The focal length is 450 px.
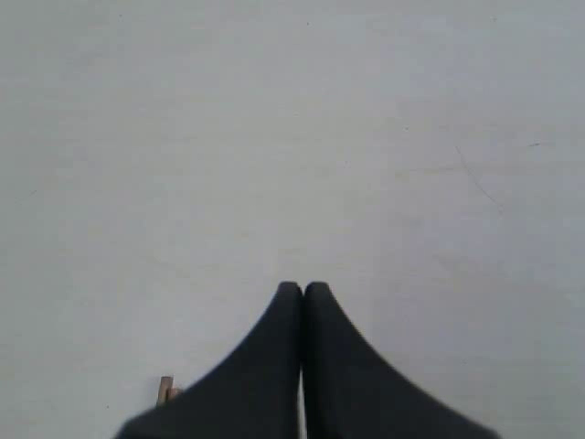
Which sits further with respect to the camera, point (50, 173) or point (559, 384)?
point (50, 173)

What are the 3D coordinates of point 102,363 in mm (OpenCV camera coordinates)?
(-103, 89, 249)

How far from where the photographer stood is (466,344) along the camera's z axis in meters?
0.248

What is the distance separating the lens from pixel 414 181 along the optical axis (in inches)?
11.29

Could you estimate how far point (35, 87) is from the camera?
32.5 centimetres

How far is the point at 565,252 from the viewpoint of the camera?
267mm

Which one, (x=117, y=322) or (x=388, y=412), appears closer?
(x=388, y=412)

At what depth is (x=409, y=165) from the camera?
0.956ft

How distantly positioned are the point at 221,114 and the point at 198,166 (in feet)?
0.138

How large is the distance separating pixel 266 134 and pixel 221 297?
112 millimetres

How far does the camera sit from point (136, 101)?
1.042ft

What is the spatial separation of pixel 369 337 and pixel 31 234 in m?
0.213

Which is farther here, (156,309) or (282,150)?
(282,150)

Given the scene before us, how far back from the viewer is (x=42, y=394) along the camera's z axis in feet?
0.798

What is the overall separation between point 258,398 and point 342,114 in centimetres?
26.2

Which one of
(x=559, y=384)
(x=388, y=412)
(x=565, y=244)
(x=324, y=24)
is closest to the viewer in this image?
(x=388, y=412)

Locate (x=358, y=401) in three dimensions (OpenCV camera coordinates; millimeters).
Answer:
(9, 28, 64)

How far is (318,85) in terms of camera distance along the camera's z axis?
0.318 meters

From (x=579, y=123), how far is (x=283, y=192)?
0.657 feet

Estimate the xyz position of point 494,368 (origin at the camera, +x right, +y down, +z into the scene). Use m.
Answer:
(0.108, 0.089, 0.243)

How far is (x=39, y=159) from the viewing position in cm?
30.1

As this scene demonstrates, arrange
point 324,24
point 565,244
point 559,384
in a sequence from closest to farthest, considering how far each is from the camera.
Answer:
point 559,384
point 565,244
point 324,24

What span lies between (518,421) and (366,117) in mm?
196
